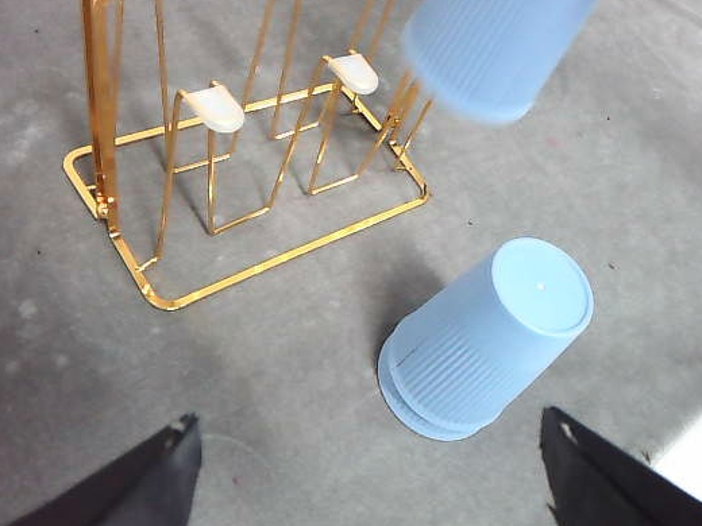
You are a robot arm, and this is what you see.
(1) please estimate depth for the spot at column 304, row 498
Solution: 34.6 centimeters.
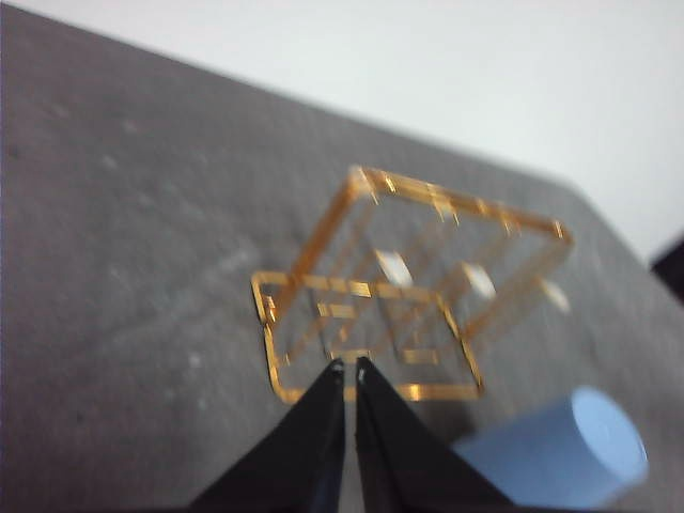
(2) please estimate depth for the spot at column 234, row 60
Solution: 71.3 centimeters.
